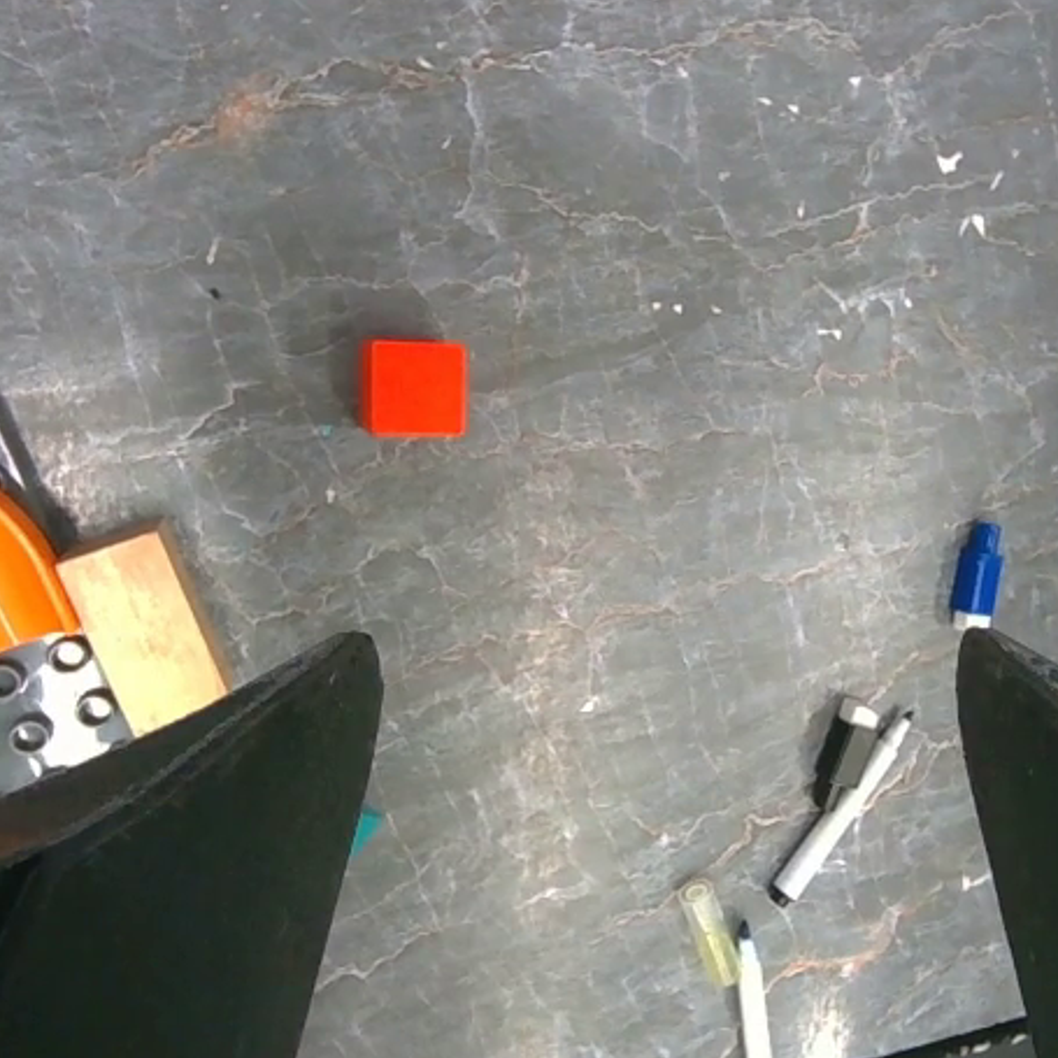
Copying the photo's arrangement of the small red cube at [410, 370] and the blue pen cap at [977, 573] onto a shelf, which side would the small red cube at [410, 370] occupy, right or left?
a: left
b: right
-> a
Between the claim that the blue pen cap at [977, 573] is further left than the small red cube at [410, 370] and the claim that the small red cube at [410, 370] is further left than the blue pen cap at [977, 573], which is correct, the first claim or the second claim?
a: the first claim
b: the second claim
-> b
